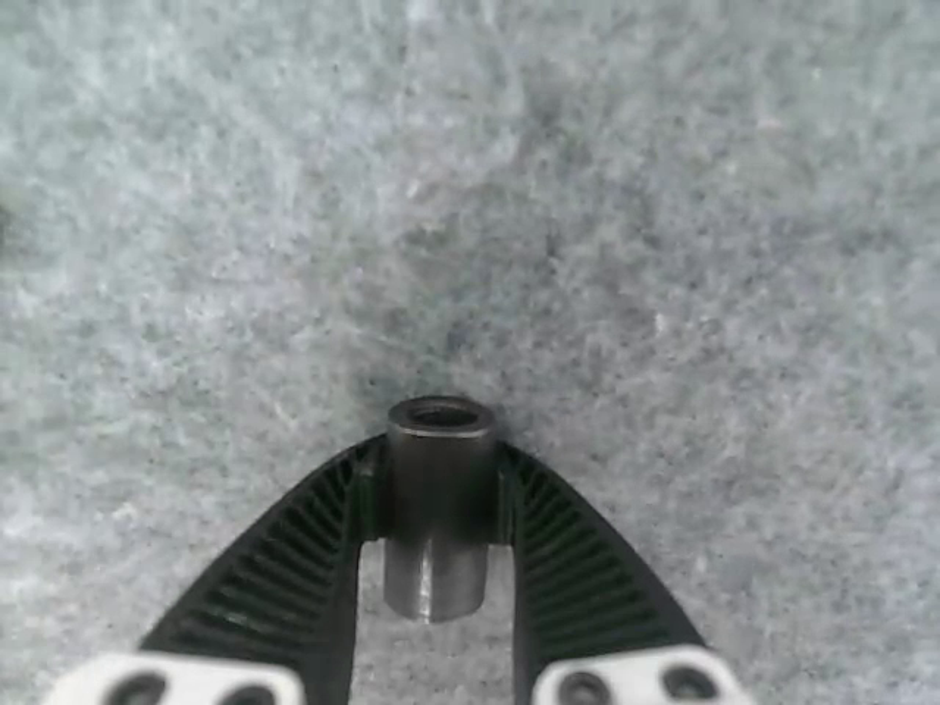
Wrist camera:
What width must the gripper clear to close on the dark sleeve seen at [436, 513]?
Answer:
about 0.021m
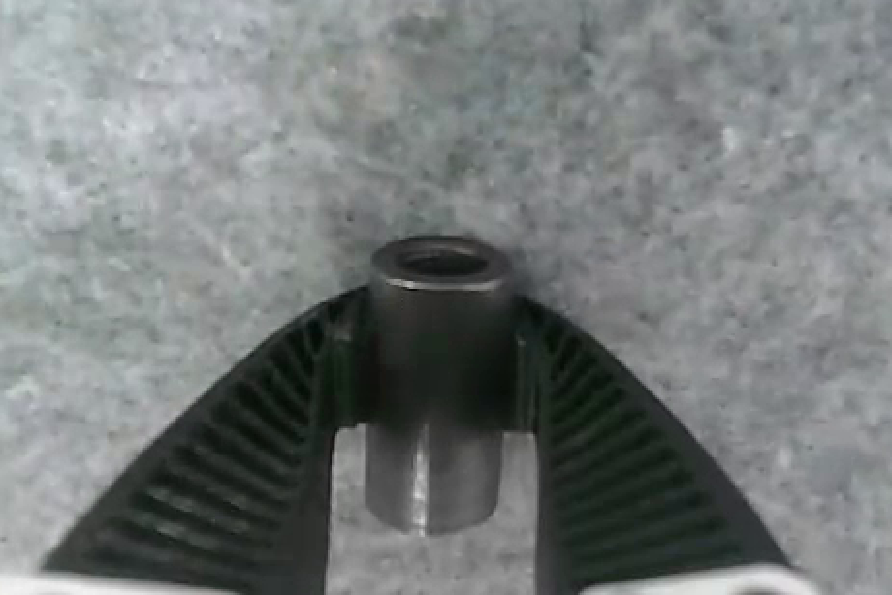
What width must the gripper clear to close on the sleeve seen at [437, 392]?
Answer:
about 0.019m
